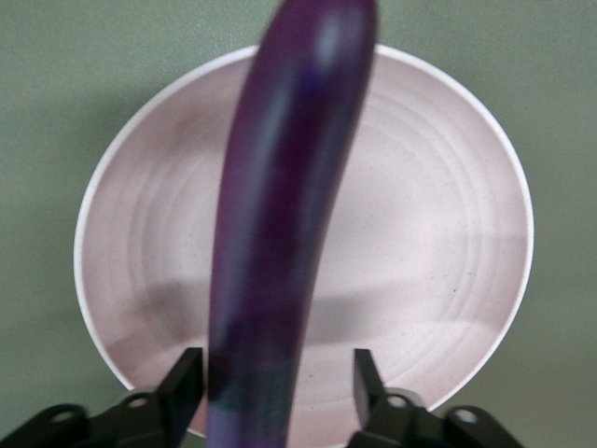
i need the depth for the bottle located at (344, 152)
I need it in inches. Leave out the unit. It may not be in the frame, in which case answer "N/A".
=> N/A
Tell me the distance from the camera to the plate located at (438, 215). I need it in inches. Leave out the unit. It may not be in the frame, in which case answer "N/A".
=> 7
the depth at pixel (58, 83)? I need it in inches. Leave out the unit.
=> 6
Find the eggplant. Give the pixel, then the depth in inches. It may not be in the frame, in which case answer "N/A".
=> (281, 234), 5 in
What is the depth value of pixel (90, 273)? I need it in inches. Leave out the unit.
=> 6
